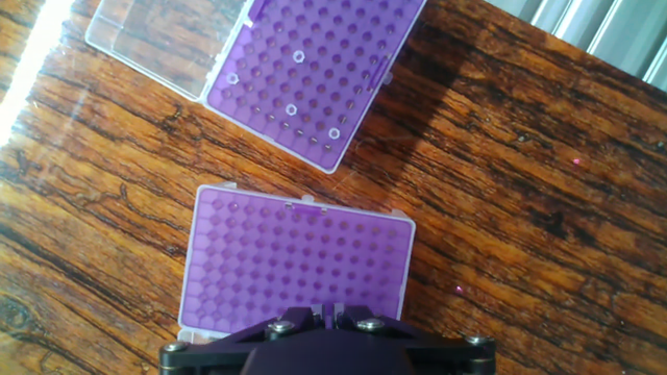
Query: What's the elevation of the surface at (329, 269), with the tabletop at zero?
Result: Its height is 4.8 centimetres.
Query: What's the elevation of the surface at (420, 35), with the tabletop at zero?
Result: Its height is 0.0 centimetres.
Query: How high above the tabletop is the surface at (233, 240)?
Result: It's 4.2 centimetres up.
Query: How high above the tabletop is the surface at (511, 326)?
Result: Its height is 0.0 centimetres.
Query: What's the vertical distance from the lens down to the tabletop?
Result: The camera is at 30.1 centimetres.
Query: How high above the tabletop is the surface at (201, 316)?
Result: Its height is 6.4 centimetres.
